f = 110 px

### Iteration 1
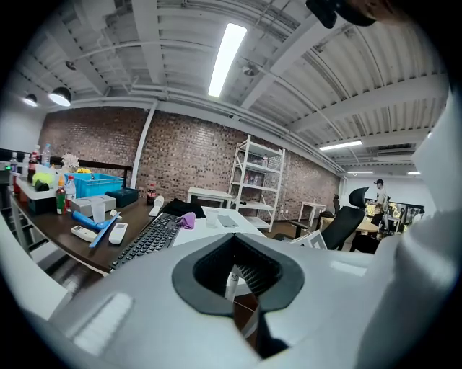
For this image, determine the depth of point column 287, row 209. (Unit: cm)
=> The distance from the camera to point column 287, row 209 is 327 centimetres.
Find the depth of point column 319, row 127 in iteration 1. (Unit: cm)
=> Point column 319, row 127 in iteration 1 sits 241 centimetres from the camera.
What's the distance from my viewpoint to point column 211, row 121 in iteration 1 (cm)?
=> Point column 211, row 121 in iteration 1 lies at roughly 235 centimetres from the camera.

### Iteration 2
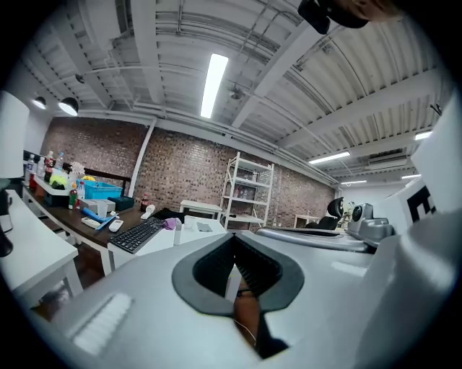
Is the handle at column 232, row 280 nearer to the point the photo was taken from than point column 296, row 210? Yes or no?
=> Yes
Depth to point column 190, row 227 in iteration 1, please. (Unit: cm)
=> Measured from the camera, point column 190, row 227 in iteration 1 is 51 centimetres away.
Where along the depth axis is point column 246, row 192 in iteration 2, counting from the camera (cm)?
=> The range from the camera to point column 246, row 192 in iteration 2 is 232 centimetres.
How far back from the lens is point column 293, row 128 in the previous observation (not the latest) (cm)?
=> Seen from the camera, point column 293, row 128 in the previous observation (not the latest) lies at a depth of 257 centimetres.
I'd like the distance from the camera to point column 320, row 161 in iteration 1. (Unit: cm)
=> The range from the camera to point column 320, row 161 in iteration 1 is 382 centimetres.
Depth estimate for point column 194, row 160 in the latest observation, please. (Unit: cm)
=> Point column 194, row 160 in the latest observation lies at roughly 253 centimetres from the camera.
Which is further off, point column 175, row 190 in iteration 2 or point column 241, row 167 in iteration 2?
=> Ranking point column 175, row 190 in iteration 2 and point column 241, row 167 in iteration 2 by depth, the farther comes out as point column 241, row 167 in iteration 2.
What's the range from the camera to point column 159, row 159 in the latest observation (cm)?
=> As far as I can tell, point column 159, row 159 in the latest observation is 223 centimetres from the camera.
